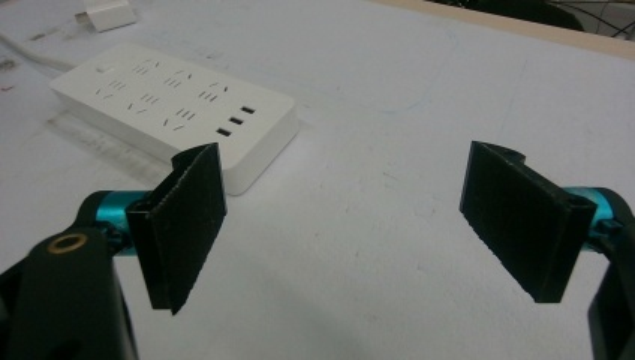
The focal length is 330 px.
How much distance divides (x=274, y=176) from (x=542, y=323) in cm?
18.8

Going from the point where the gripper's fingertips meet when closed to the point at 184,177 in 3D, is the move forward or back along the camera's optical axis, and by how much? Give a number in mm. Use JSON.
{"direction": "back", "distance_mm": 26}

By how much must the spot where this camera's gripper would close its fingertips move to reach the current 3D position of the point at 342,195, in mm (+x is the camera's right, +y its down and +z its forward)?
(9, 5, 121)

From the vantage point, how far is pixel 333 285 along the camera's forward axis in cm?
19.2

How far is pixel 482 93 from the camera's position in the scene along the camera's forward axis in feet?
0.99

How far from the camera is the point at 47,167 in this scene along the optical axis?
263 millimetres

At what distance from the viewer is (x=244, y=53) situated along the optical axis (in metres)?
0.36

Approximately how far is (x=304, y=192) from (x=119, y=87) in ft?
0.62

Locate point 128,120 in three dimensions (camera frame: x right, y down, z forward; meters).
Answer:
(-0.146, -0.045, 0.250)

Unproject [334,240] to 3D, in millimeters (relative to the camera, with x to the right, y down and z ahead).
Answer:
(11, 40, 211)

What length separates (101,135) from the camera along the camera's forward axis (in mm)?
285

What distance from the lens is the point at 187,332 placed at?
0.18 meters

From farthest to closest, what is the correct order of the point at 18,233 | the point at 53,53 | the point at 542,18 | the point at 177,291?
the point at 542,18
the point at 53,53
the point at 18,233
the point at 177,291

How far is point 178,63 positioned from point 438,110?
9.42 inches

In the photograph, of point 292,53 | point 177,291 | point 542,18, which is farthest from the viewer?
point 542,18

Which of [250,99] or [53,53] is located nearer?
[250,99]

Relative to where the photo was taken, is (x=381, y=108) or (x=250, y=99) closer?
(x=250, y=99)

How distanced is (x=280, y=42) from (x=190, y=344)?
0.32 metres

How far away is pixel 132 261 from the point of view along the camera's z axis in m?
0.21

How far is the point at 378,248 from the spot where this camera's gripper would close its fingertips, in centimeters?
10.5

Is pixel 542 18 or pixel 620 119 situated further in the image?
pixel 542 18

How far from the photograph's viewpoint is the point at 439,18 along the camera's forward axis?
39.9 cm

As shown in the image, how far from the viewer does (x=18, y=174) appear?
0.26 metres

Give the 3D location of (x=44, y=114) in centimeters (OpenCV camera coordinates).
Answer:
(-26.0, -6.2, 30.8)

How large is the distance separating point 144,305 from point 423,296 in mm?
162

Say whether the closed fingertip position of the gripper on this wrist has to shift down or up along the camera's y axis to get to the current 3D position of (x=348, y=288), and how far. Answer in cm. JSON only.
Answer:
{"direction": "down", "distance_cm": 5.7}

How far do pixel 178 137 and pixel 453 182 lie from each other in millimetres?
202
